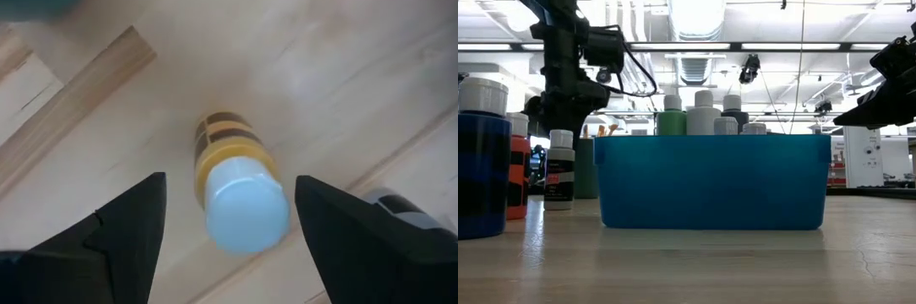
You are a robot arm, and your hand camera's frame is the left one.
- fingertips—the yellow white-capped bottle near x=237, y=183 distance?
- Around 1.5 centimetres.
